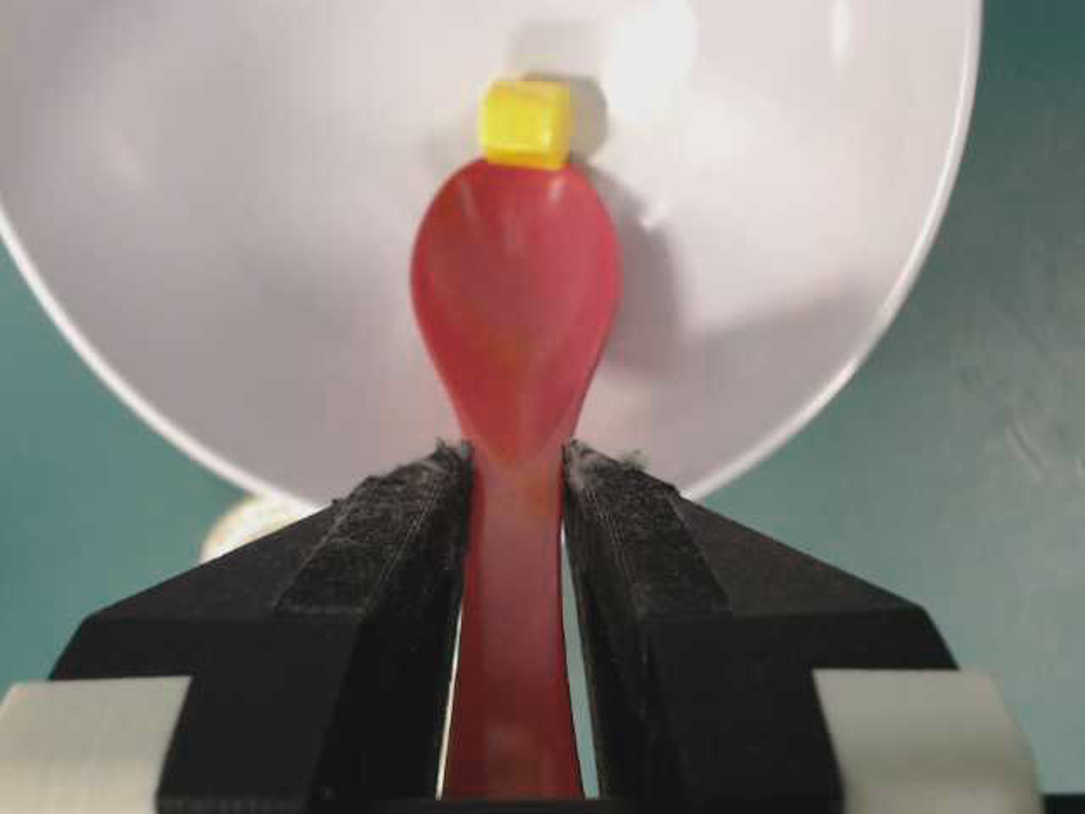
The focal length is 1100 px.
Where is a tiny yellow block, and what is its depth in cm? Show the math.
Location: (523, 124)
Endpoints: (480, 124), (572, 124)
Size in pixels = 572 - 480 = 92 px
Real size: about 1.7 cm
Depth = focal length * real size / size in pixels = 1100 * 1.7 / 92 = 20.3 cm
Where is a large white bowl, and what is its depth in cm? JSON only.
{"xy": [205, 255], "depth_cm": 20.1}
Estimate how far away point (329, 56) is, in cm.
20.9
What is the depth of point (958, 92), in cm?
15.1
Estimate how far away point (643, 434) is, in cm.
19.4
